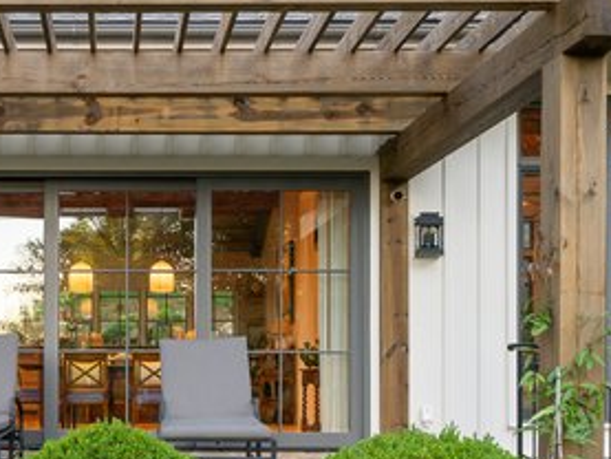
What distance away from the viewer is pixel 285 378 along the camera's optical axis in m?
6.01

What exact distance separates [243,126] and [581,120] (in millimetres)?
2256

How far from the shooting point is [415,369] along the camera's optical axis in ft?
19.0

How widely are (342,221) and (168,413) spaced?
187 centimetres

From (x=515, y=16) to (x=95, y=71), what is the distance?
2.07 metres

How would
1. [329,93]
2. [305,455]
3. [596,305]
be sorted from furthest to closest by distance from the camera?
[305,455], [329,93], [596,305]

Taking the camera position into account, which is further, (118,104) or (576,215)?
(118,104)

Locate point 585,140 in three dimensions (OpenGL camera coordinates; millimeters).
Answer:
(1066, 332, -3584)

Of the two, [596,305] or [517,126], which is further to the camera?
[517,126]

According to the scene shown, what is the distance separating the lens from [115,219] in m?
6.00

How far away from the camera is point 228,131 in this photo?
5331mm

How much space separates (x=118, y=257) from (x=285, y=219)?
3.83 feet

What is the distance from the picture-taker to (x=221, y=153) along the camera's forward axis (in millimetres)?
5867

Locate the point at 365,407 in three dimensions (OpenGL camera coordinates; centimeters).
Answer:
(38, -118, -585)

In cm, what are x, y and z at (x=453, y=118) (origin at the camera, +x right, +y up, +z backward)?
(75, 56, -476)

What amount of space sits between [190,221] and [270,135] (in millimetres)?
826

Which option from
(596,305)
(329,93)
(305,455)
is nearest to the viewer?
(596,305)

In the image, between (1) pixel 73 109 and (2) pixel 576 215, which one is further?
(1) pixel 73 109

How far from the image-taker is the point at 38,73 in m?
4.57

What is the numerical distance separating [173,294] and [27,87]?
1920mm

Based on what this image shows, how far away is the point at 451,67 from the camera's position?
4.73 meters

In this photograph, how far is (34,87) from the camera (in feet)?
15.0

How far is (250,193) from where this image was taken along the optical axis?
19.9 ft
